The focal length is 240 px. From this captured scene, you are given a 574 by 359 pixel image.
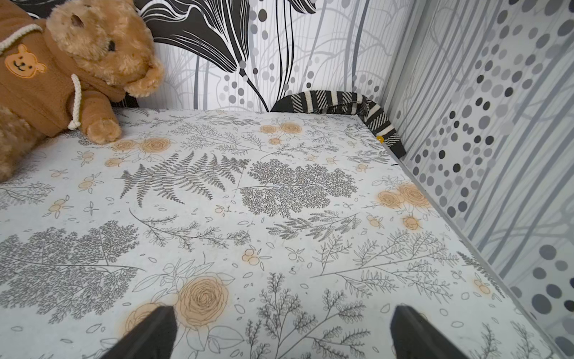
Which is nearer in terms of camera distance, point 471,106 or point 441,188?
point 471,106

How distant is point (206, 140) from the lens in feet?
1.222

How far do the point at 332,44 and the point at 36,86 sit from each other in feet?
1.419

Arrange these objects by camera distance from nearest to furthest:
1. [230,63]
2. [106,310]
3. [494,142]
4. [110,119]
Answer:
1. [106,310]
2. [494,142]
3. [110,119]
4. [230,63]

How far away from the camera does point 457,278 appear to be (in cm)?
23.5

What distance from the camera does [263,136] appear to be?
39.9 centimetres

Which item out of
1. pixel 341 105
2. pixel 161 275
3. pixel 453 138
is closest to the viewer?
pixel 161 275

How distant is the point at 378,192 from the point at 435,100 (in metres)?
0.202

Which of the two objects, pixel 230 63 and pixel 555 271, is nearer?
pixel 555 271

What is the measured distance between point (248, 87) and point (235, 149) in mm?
152

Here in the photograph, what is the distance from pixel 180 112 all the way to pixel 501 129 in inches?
18.69

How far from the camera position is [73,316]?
17.3 centimetres

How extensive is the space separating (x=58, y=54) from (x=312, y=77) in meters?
0.377

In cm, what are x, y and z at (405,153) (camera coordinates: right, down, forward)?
(22.9, -4.7, 47.4)

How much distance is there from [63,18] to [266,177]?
11.98 inches

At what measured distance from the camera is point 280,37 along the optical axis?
41.9 centimetres

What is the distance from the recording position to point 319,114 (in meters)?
0.490

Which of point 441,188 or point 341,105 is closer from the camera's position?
point 441,188

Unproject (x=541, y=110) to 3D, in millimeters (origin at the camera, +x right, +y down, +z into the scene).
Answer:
(271, -68, 262)

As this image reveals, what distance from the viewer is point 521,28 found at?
279mm

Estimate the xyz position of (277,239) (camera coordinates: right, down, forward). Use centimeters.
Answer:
(-1.0, 5.7, 24.7)

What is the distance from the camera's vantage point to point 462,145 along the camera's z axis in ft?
1.162

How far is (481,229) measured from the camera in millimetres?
325
